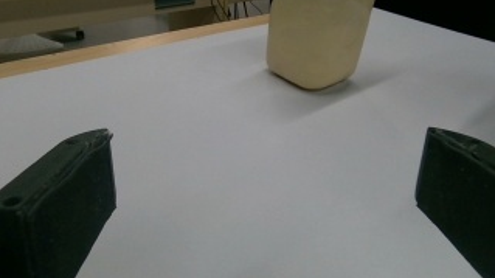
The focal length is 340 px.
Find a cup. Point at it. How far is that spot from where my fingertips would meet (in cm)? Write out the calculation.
Where the fingertips would meet: pixel (257, 145), depth ≈ 11.4 cm
Cup: pixel (318, 24), depth ≈ 31.2 cm
Ahead = object depth − fingertip depth = 31.2 − 11.4 = 19.8 cm
Right of the fingertips ≈ 7.4 cm
Down from the fingertips ≈ -9.9 cm
Straight-line distance = √(ahead² + right² + down²) = √(19.8² + 7.4² + (-9.9)²) = 23.3 cm
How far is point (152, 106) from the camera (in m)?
0.319
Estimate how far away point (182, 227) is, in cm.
20.4
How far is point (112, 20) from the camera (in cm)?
144.4
